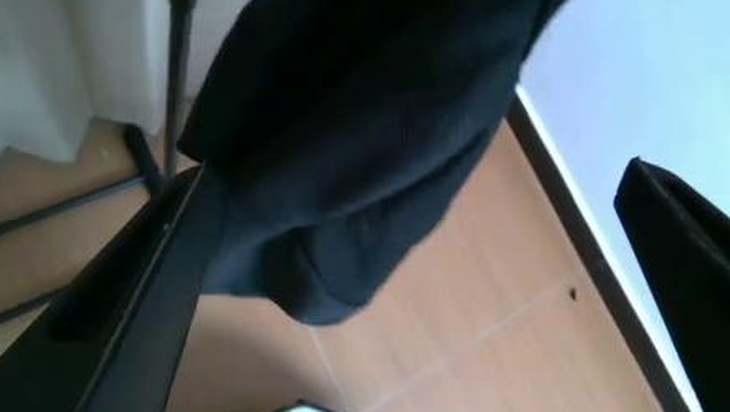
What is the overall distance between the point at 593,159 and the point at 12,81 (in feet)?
4.101

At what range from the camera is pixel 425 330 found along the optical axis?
1.312 m

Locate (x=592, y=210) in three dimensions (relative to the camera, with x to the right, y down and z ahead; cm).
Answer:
(61.8, 1.2, 144.1)

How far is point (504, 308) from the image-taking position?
1.412 meters

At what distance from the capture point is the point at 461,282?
4.570 feet

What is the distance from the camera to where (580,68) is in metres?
1.288

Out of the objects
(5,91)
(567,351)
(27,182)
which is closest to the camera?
(5,91)

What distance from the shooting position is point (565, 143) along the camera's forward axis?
4.655 ft

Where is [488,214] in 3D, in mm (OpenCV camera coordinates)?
(344, 21, 1496)

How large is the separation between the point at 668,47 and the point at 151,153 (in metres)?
1.131

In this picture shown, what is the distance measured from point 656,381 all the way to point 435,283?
27.75 inches

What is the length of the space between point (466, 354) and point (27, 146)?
3.495ft

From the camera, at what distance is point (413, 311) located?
1.319m

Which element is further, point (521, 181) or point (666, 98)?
point (521, 181)

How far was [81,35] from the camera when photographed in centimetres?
89.1

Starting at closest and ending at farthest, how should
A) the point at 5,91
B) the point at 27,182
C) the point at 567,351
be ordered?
the point at 5,91 < the point at 27,182 < the point at 567,351

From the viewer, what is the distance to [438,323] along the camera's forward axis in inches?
52.35

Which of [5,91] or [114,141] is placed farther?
[114,141]

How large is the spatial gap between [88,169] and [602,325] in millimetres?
1371

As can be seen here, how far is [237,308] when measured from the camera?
1.175 meters

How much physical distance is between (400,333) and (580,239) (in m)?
0.606

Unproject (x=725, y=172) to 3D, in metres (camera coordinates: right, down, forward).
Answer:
(0.767, -0.070, 1.108)

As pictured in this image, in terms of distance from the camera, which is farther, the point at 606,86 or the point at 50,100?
the point at 606,86
